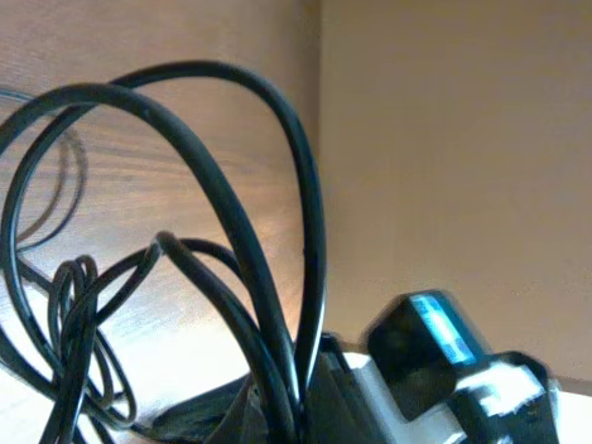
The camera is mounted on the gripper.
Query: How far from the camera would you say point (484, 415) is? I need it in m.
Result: 0.157 meters
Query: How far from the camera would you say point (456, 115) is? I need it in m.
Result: 0.827 meters
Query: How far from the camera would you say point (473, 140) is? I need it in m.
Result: 0.817 meters
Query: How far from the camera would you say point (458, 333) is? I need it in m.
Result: 0.164 meters
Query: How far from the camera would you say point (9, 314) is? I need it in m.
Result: 0.239 meters
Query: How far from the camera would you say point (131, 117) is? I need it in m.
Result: 0.332 meters
